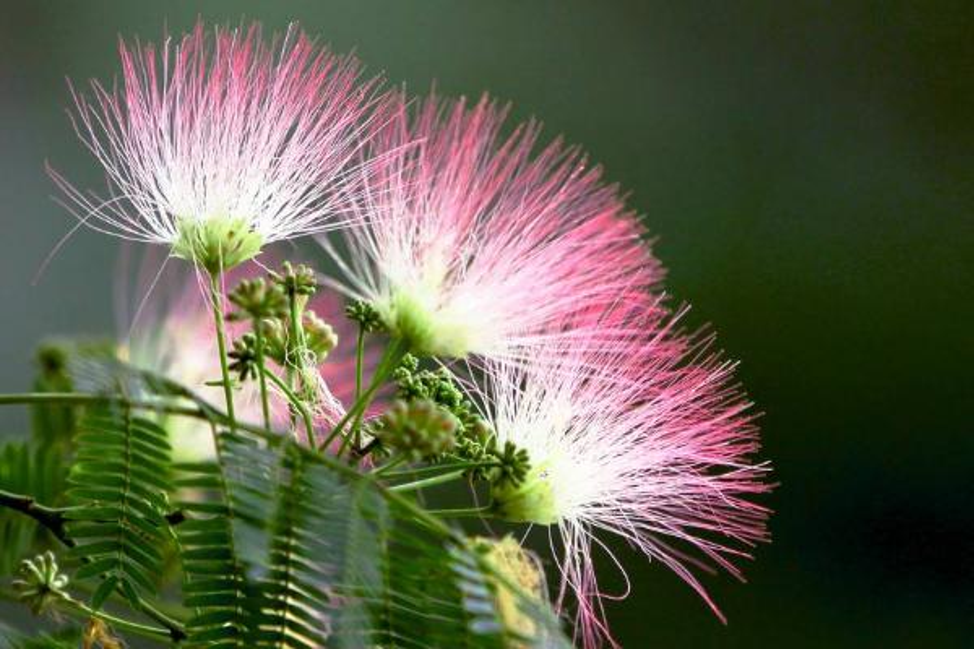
Operator: The pink silk tree flower located at x=484, y=234 — how wide is it in reality in m? Just the number.
Robot: 0.046
Operator: From where this photo was taken, how far away is the pink silk tree flower located at x=484, y=234 in m? Just the number.
Robot: 0.338
